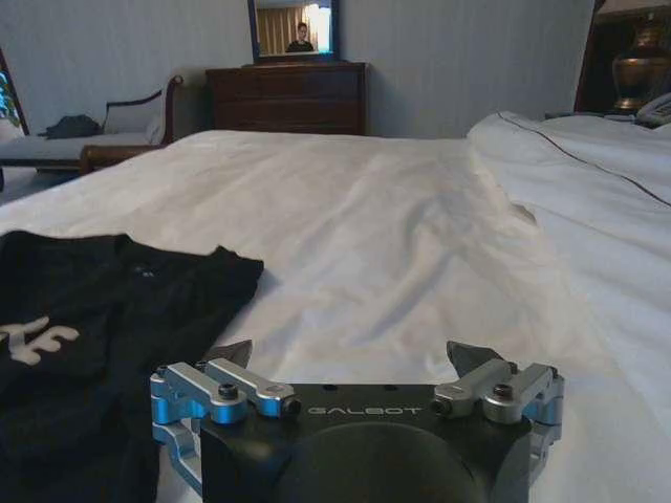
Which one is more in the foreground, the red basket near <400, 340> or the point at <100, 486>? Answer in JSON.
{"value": null}
